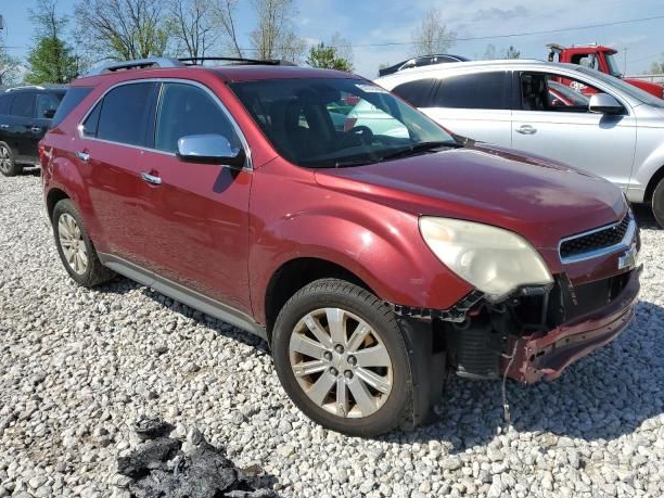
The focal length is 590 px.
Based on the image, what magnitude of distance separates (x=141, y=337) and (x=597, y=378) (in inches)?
118

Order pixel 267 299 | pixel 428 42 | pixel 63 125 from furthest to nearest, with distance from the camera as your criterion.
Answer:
1. pixel 428 42
2. pixel 63 125
3. pixel 267 299

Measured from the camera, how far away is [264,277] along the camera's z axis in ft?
10.2

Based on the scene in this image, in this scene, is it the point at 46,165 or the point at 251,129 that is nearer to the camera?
the point at 251,129

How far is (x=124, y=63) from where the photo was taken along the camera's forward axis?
4.85m

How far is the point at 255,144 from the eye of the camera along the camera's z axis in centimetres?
318

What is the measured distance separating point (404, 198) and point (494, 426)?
1.30 meters

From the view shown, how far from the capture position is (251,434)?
306 cm

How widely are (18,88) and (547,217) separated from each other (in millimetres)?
12743

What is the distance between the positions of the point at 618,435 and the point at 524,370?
837mm

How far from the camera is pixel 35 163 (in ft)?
40.3

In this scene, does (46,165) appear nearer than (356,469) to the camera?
No

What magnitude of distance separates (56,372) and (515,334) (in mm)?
2888

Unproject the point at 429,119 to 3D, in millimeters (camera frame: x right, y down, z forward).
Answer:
(692, -920, 4233)

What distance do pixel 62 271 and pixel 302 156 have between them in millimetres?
3726

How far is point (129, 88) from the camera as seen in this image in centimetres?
428

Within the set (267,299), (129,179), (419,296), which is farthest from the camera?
(129,179)

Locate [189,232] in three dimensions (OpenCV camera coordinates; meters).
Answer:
(-0.85, -0.10, 3.54)

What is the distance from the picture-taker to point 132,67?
4725 millimetres

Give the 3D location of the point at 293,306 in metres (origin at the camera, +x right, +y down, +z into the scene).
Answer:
(-0.19, 0.28, 2.93)

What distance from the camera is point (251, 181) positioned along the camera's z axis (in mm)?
3143

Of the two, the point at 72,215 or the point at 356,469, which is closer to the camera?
the point at 356,469

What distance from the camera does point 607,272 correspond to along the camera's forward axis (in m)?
2.75
